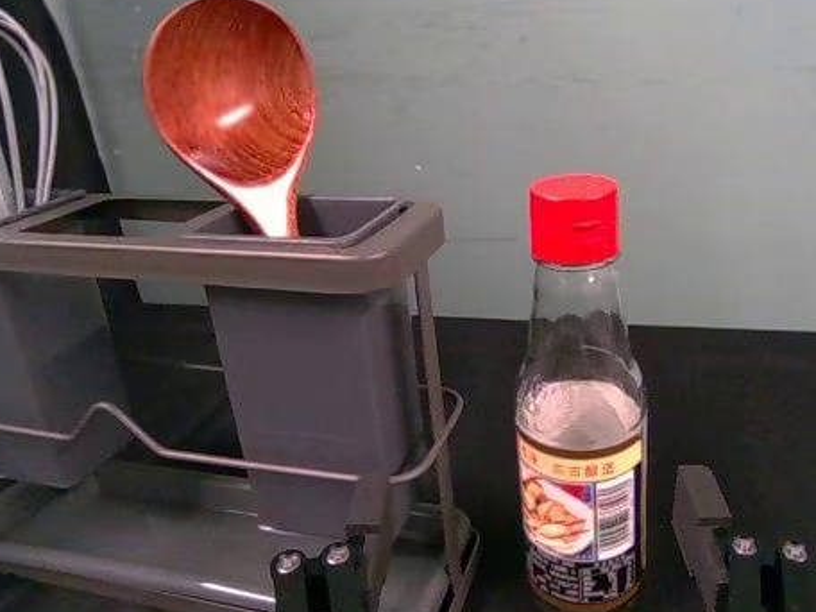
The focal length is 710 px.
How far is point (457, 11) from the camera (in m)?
0.755
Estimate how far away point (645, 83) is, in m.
0.736
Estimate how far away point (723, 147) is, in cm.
74.2
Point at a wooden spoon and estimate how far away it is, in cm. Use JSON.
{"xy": [229, 86], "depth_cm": 26.3}
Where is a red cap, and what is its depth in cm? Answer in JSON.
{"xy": [577, 231], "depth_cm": 21.7}
